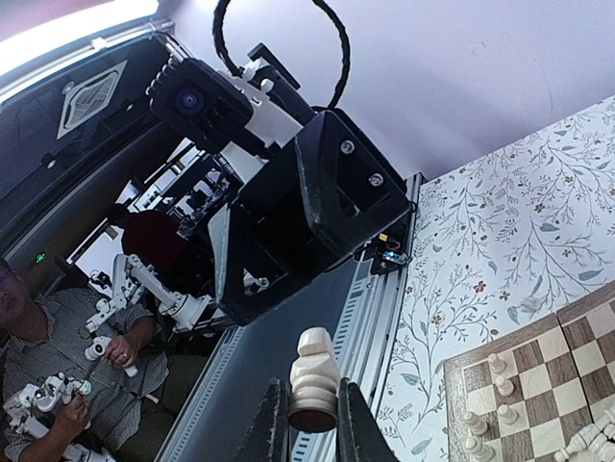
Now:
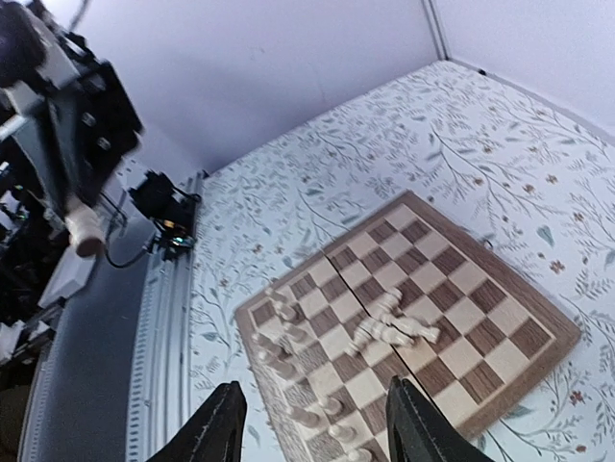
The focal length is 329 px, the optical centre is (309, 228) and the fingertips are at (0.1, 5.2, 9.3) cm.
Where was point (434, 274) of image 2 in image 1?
out of view
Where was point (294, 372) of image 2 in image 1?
[493, 458]
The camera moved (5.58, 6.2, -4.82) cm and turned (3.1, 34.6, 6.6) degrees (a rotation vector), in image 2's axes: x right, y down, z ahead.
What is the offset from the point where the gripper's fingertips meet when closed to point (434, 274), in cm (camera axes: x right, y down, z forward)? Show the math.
Same point in image 1: out of view, so can't triangulate
Depth ≈ 32.5 cm
Right of the camera ≈ 13.2 cm
Down from the camera ≈ 4.8 cm
Offset = (right, down, depth) - fingertips = (13.2, 4.8, 32.5) - (0.1, 5.2, 9.3) = (13.1, -0.4, 23.2) cm
Would the fingertips close on that exact spot? no
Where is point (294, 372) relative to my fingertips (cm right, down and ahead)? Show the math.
Same point in image 1: (493, 458)
Lens distortion: too large to triangulate
Depth ≈ 31.8 cm
Right of the camera ≈ -1.5 cm
Down from the camera ≈ 14.9 cm
Offset = (right, down, depth) - fingertips = (-1.5, 14.9, 31.8) - (0.1, 5.2, 9.3) = (-1.6, 9.7, 22.5) cm
Would the fingertips close on that exact spot? no
